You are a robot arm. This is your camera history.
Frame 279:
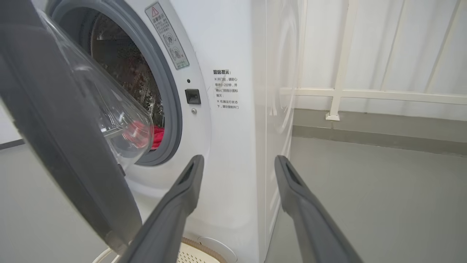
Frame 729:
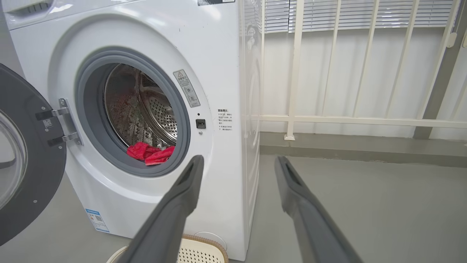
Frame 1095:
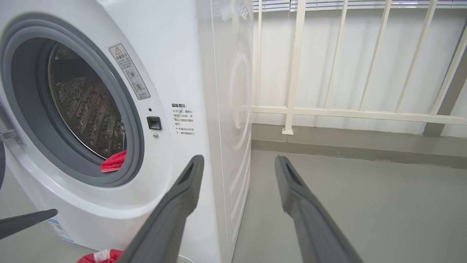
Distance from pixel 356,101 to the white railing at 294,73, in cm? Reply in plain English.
About 44.0 cm.
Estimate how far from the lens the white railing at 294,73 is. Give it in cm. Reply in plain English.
Roughly 95.8 cm from the viewpoint.
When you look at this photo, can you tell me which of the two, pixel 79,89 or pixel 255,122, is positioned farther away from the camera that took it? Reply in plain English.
Farther: pixel 255,122
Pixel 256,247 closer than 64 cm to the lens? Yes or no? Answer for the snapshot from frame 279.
yes
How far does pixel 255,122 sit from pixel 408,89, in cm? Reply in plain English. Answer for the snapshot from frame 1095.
That's roughly 85.8 cm.
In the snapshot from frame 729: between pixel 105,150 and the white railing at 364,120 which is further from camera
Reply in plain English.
The more distant is the white railing at 364,120.
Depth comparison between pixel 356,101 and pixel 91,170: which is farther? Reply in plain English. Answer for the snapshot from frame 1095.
Probably pixel 356,101.
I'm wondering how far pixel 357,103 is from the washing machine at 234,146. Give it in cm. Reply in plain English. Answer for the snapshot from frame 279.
Around 107.3 cm.
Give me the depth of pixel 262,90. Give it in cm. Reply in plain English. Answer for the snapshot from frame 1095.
About 111.7 cm from the camera.
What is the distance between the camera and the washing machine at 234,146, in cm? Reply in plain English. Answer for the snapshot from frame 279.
Roughly 24.1 cm from the viewpoint.
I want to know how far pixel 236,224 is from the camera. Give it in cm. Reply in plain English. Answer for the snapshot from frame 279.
Close to 32.5 cm.
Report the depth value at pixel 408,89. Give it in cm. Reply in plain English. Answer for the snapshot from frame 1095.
It's about 90.3 cm away.
